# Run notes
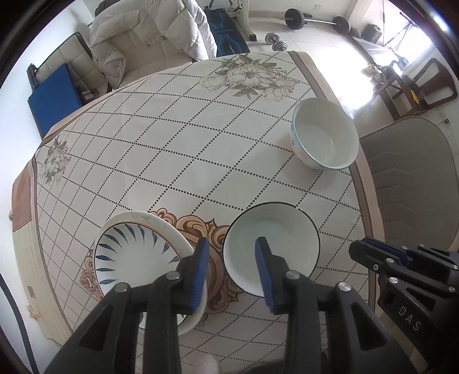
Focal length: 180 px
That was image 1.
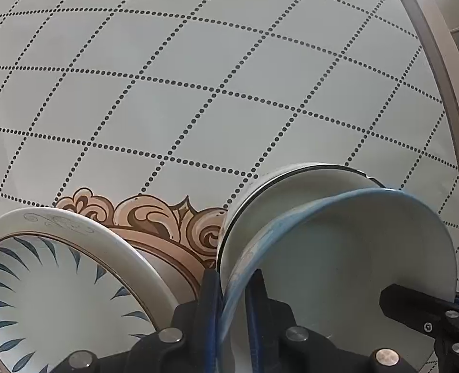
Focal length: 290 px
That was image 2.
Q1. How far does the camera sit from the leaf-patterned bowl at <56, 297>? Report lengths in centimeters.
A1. ~19.3 centimeters.

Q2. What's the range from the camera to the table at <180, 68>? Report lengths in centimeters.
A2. ~20.7 centimeters.

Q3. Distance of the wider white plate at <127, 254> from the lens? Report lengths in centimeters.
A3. ~16.7 centimeters.

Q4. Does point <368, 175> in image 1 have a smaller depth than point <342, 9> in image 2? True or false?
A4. False.

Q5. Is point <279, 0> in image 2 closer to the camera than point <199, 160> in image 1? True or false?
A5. True.

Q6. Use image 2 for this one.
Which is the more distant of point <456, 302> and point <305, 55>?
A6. Point <305, 55>.

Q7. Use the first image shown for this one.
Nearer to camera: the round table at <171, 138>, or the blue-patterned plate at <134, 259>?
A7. The blue-patterned plate.

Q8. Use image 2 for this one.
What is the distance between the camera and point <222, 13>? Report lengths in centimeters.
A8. ~20.5 centimeters.

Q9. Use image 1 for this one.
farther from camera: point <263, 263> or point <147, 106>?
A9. Point <147, 106>.

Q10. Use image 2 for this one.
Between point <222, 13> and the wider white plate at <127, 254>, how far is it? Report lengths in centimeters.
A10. ~19.2 centimeters.

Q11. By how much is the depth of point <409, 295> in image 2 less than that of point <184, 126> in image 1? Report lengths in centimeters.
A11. 15.9 centimeters.

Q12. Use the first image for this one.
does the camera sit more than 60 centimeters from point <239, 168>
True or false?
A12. False.

